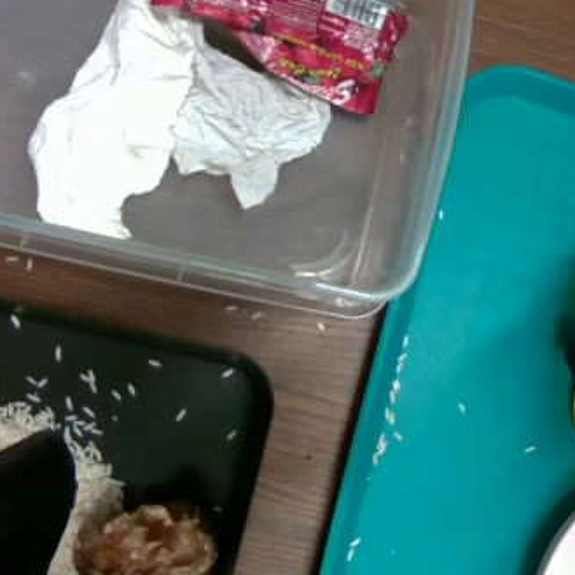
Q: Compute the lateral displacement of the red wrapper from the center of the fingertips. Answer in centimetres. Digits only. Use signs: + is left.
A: 1.5
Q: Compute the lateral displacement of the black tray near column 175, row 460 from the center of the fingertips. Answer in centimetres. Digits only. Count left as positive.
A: 9.0
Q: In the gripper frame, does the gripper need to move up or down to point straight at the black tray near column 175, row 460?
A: down
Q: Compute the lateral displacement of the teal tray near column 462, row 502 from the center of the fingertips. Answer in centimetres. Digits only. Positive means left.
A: -6.7
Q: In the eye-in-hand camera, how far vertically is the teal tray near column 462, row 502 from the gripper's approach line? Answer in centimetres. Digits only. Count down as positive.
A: 19.1
